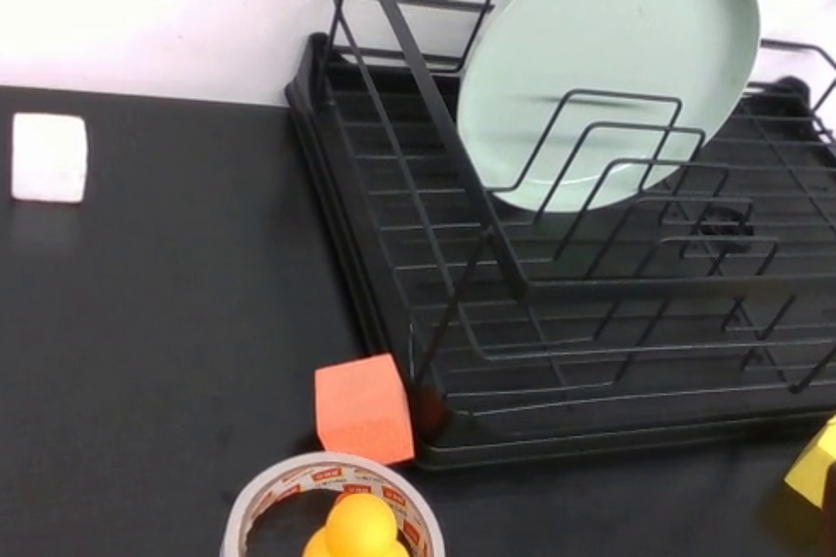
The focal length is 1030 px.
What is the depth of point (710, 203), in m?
0.77
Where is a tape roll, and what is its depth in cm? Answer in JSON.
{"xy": [312, 474], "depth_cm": 47.0}
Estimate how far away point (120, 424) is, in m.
0.47
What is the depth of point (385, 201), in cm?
63.6
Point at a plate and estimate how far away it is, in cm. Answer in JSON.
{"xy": [627, 38], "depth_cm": 61.6}
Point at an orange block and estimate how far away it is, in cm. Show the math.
Pixel: (361, 406)
Endpoints: (353, 361), (368, 456)
Apparent span = sqrt((368 - 353)**2 + (456 - 361)**2) = 96 px
Actual span ~ 4.5 cm
Distance = focal length * actual span / apparent span = 1030 * 4.5 / 96 = 48.3 cm
